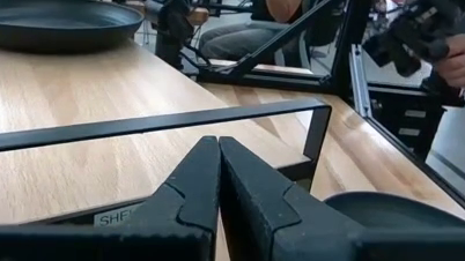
Right now, the dark plate at (378, 210) is thirty-six centimetres from the gripper tips.
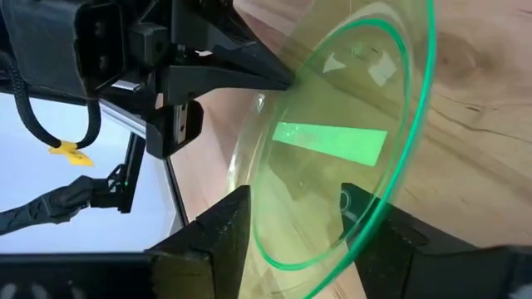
Right now, the translucent green plate at (326, 145) is five centimetres from the gripper tips.
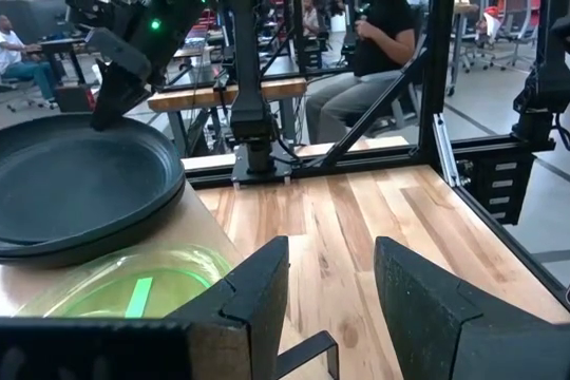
Right now, the dark plate at (67, 181) is thirty-six centimetres from the gripper tips.
